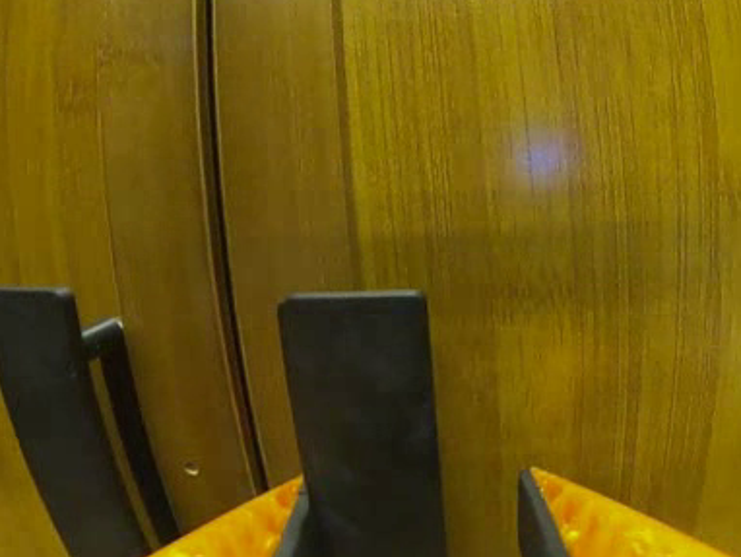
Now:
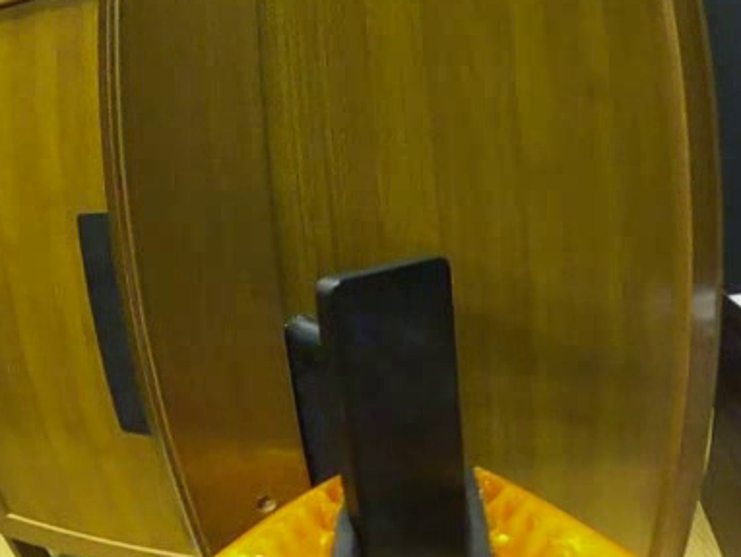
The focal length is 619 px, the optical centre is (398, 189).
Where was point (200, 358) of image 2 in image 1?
moved
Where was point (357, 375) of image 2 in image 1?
moved
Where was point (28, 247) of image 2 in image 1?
out of view
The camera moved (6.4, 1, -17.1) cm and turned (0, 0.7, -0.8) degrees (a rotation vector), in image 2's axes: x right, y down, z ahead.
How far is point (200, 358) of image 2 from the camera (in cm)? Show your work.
In image 1: it moved, so can't triangulate
Depth by eye ≈ 14.3 cm
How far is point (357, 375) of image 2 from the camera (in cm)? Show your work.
In image 1: it moved, so can't triangulate
Depth by eye ≈ 11.9 cm
